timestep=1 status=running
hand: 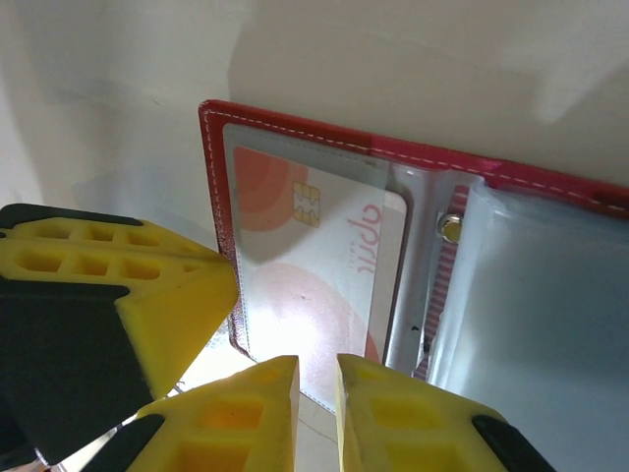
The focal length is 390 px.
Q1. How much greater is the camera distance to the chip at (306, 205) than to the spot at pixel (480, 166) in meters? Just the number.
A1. 0.026

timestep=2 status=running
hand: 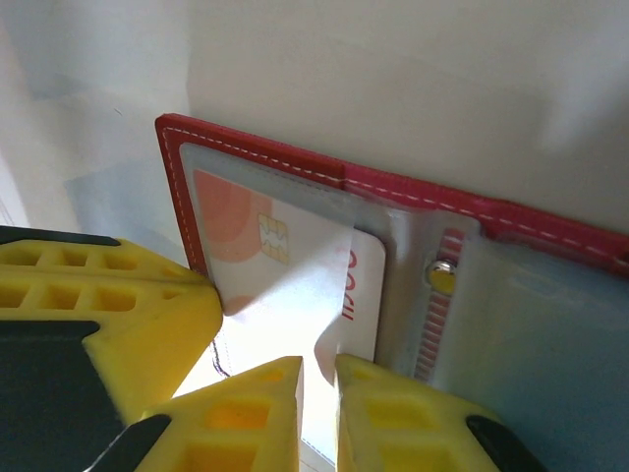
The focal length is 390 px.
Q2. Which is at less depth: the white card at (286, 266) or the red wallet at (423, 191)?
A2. red wallet

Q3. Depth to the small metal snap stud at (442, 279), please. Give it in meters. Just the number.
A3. 0.065

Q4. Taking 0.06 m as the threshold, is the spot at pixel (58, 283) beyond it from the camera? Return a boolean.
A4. True

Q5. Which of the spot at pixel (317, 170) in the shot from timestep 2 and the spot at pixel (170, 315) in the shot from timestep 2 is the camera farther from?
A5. spot at pixel (170, 315) in the shot from timestep 2

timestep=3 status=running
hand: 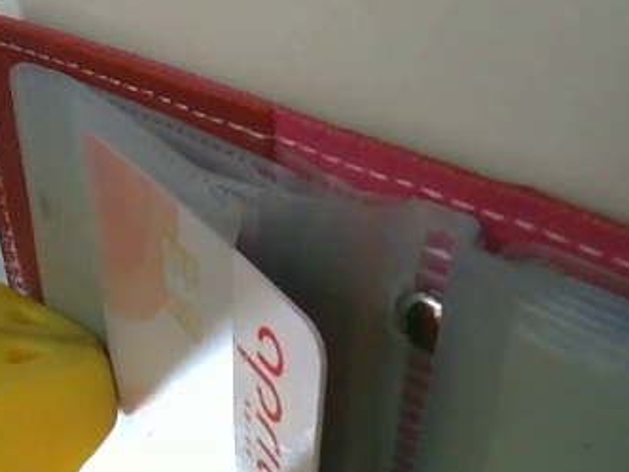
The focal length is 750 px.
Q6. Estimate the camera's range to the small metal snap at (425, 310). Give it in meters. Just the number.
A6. 0.072

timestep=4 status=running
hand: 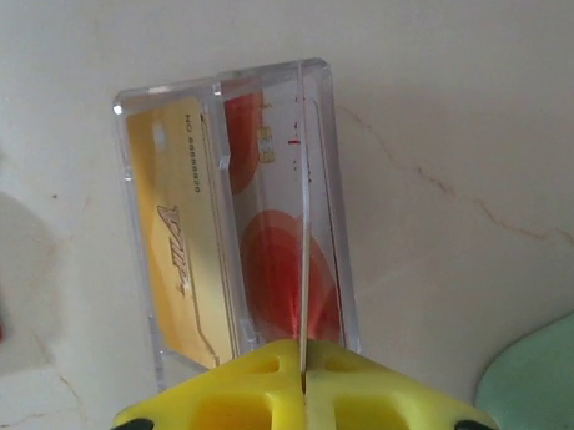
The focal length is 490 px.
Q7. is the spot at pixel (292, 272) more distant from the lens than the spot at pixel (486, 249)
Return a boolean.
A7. False

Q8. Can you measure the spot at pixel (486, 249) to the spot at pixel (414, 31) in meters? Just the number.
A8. 0.093

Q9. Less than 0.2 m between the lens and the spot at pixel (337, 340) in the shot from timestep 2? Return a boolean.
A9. True

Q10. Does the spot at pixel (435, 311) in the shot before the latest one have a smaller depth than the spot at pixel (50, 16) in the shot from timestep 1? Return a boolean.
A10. True

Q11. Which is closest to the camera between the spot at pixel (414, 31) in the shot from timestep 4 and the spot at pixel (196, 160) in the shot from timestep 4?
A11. spot at pixel (196, 160) in the shot from timestep 4

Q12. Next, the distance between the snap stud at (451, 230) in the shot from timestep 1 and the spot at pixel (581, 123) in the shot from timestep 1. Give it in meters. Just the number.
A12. 0.029

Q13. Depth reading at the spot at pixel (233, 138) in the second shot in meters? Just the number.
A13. 0.086

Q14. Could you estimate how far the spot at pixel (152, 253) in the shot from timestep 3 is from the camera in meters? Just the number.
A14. 0.091

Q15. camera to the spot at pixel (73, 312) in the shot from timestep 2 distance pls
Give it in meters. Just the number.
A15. 0.089

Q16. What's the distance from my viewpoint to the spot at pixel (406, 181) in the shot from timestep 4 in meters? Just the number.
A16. 0.197

